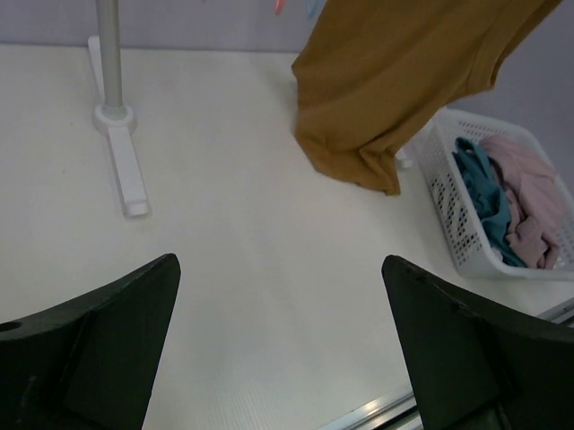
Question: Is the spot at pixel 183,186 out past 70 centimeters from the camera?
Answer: No

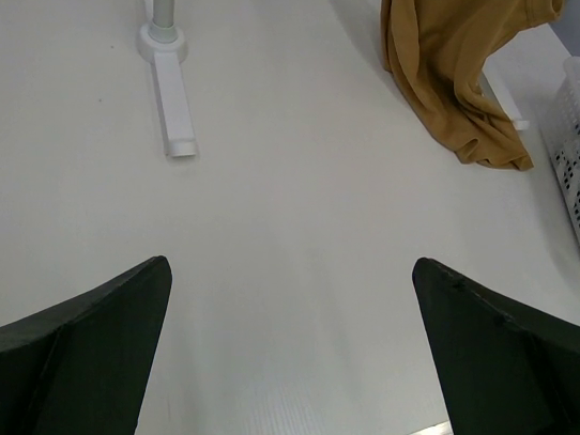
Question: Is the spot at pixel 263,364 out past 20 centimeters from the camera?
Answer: Yes

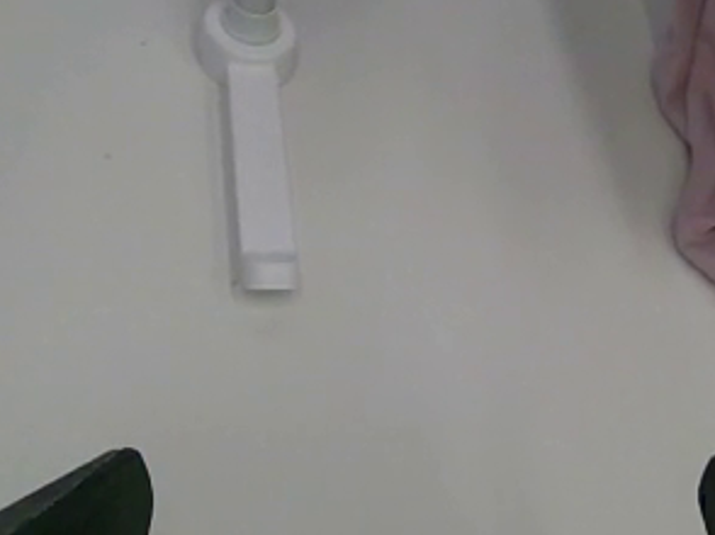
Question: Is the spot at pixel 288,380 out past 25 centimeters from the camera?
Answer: Yes

